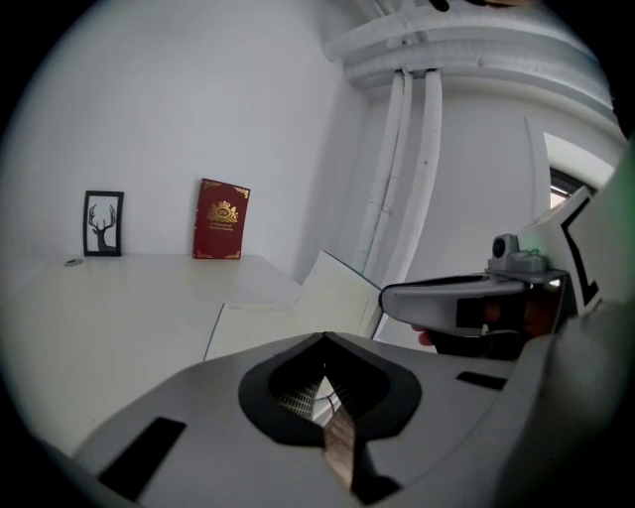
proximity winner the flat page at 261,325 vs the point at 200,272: The flat page at 261,325.
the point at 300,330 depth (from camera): 25.6 centimetres.
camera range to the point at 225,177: 45.4 centimetres.
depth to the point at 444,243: 58.6 centimetres.
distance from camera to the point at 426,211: 51.1 centimetres.
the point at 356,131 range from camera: 80.5 centimetres.
